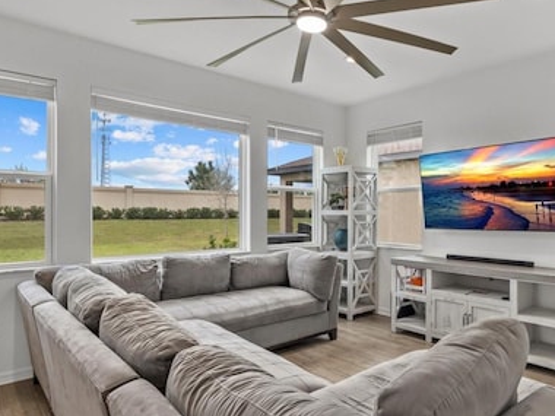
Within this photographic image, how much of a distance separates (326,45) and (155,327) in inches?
107

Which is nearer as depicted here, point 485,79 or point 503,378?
point 503,378

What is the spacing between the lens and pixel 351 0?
272 cm

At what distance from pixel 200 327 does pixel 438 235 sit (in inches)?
104

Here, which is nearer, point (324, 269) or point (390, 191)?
point (324, 269)

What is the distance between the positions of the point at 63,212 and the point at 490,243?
12.3 feet

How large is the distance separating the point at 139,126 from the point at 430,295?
3164mm

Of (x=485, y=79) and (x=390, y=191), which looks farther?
(x=390, y=191)

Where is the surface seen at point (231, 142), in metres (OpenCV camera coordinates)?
(-0.46, -0.71, 4.54)

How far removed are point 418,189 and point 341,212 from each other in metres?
0.93

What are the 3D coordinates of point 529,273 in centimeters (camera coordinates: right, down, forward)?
(200, 52, 291)

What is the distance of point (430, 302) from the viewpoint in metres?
3.65

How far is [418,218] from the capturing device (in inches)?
175

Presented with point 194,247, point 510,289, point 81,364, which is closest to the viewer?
point 81,364

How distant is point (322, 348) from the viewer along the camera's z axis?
3.67 m

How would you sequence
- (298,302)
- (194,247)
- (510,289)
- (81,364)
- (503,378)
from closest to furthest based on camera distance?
(503,378)
(81,364)
(510,289)
(298,302)
(194,247)

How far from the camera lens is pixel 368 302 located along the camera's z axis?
4.79 m

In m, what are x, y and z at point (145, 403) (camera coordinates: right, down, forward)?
(-0.34, 0.52, 1.12)

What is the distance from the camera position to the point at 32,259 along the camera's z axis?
3513 mm

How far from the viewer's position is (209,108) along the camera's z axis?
4.26 metres

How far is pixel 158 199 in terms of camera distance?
4148 millimetres

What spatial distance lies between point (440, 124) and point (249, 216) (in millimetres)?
2300

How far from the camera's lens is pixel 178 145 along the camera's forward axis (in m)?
4.26
